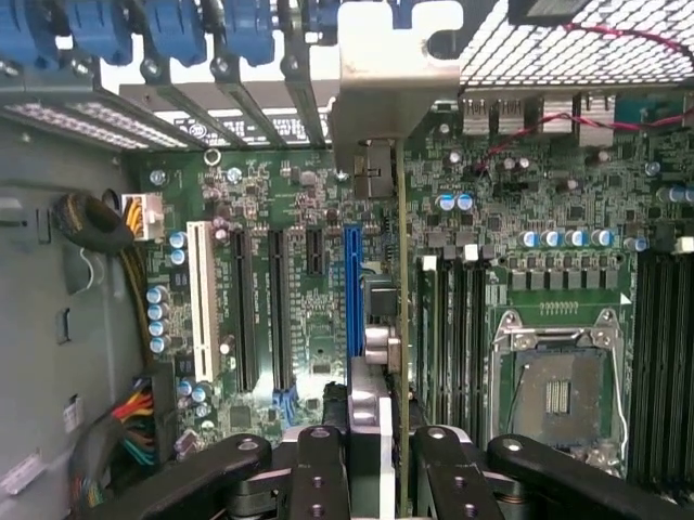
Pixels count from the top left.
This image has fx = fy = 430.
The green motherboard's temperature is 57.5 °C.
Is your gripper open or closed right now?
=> My gripper looks nearly closed, with its fingers around an upright card.
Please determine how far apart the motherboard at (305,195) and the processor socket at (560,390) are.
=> The vector from the motherboard at (305,195) to the processor socket at (560,390) has a length of 18.2 centimetres.
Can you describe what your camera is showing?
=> My black gripper is reaching into an open computer case, where a green circuit board with expansion slots, memory slots and a processor socket is visible.
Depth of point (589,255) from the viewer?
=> The distance from the camera to point (589,255) is 23.6 centimetres.
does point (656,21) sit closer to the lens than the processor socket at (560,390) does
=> Yes
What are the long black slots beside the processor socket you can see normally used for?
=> They are normally used to hold memory modules.
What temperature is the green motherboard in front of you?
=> The green motherboard is at 57.5 °C.
